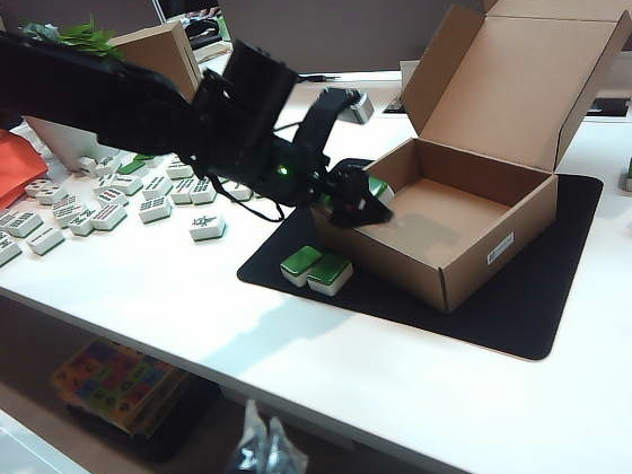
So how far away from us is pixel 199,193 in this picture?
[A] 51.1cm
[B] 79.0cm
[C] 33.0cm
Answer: B
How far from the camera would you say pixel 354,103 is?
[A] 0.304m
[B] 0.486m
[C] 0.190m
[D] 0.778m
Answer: B
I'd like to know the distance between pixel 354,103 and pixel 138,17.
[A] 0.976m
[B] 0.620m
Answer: A
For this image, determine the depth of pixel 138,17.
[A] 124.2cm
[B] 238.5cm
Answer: A
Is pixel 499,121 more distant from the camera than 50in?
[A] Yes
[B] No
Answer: B
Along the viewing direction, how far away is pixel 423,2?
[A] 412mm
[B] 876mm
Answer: B
